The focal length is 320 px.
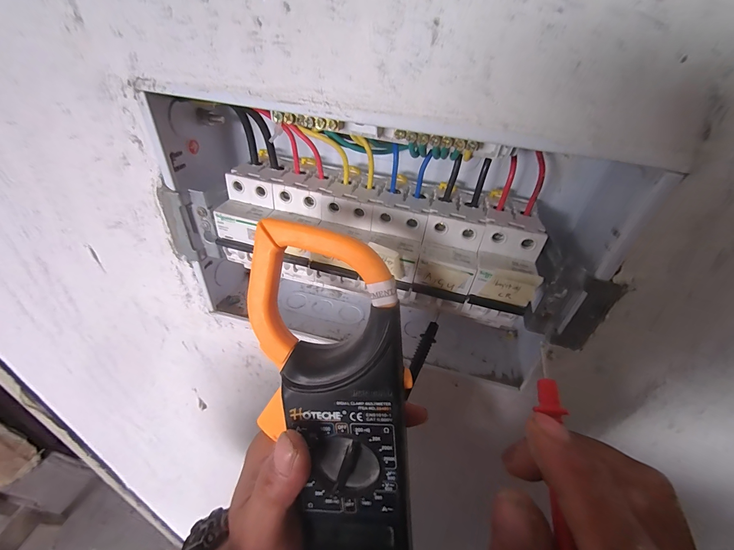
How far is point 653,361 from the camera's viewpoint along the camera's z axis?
204 mm

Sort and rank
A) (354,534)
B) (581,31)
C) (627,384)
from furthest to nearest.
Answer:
(627,384) → (354,534) → (581,31)

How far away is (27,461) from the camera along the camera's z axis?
138.6cm

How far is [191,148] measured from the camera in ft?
0.770

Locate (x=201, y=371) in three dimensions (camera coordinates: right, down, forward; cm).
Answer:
(-19.3, 11.2, 37.0)

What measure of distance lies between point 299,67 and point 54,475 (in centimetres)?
201.1

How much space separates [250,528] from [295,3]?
10.19 inches

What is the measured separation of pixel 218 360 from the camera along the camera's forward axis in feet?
1.144

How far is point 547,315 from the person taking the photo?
0.693ft

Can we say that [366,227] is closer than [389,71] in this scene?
No

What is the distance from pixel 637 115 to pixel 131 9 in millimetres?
242

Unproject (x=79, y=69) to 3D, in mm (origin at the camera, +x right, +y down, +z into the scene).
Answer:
(-165, -119, 183)

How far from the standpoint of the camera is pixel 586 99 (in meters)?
0.135

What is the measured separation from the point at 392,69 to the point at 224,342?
0.286m

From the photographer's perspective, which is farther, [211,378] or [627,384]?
[211,378]

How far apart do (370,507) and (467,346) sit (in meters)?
0.156

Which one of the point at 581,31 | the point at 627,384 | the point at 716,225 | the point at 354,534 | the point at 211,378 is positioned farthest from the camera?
the point at 211,378

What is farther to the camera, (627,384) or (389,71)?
(627,384)

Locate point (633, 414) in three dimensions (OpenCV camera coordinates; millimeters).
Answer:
(196, 102, 233)

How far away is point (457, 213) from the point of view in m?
0.206

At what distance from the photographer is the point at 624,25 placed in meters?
0.120

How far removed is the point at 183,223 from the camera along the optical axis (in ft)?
0.775

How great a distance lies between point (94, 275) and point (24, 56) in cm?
18.3
